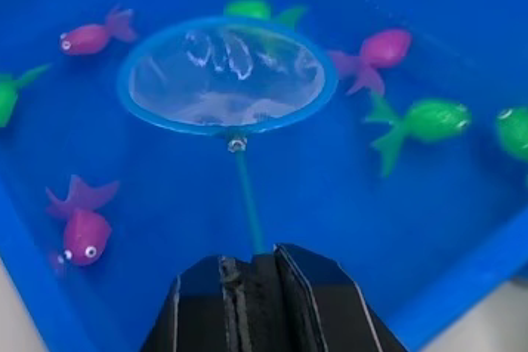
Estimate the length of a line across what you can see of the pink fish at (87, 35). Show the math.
Physical span ≈ 3.7 cm
Endpoints: (61, 44), (130, 22)
Apparent span = sqrt((130 - 61)^2 + (44 - 22)^2) = 72 px
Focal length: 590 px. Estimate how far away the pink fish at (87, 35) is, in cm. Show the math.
Distance = focal length * physical span / apparent span = 590 * 3.7 / 72 = 30.3 cm
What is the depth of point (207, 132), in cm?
20.2
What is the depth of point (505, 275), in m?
0.143
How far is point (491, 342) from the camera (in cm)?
19.8
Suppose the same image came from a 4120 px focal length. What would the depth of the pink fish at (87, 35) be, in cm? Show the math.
Distance = focal length * physical span / apparent span = 4120 * 3.7 / 72 = 211.7 cm
